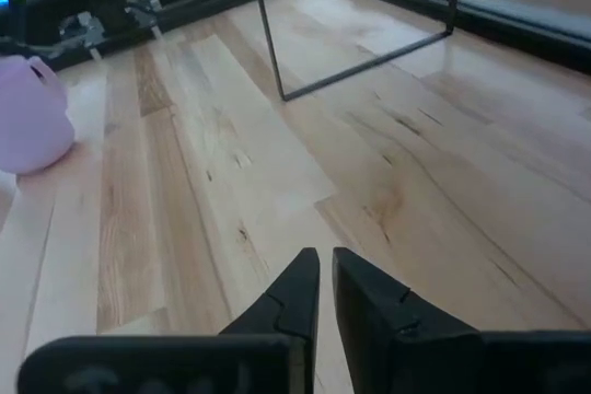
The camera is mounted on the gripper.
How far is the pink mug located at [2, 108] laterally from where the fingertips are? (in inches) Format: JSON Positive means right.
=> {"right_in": -10.5}
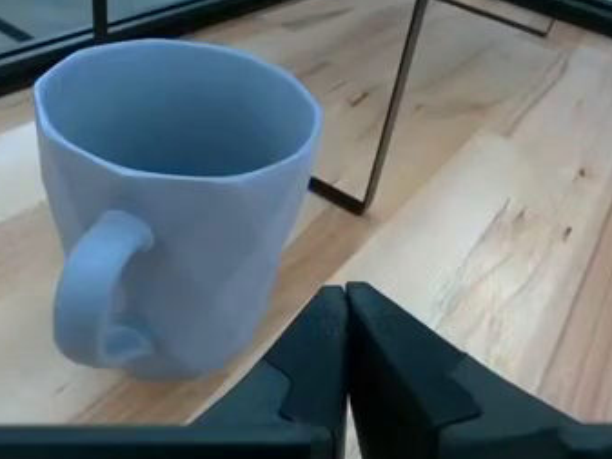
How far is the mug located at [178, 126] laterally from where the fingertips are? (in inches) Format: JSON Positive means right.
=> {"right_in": -2.0}
